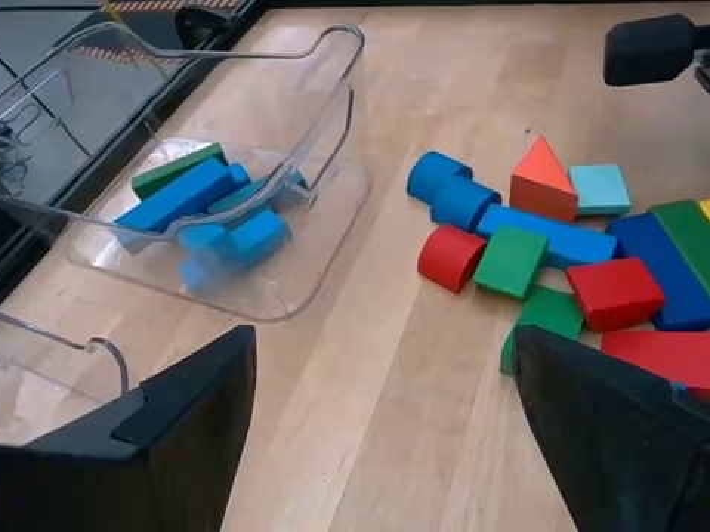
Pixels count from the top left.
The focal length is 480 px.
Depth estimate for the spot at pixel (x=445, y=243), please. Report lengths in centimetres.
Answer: 28 centimetres
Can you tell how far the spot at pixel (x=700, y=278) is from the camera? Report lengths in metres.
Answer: 0.25 metres
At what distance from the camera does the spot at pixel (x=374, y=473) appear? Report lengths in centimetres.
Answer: 23 centimetres
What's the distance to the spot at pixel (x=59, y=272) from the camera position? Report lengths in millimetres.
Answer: 354 millimetres
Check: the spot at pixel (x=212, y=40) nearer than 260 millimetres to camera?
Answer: No
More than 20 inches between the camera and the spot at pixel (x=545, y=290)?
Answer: No
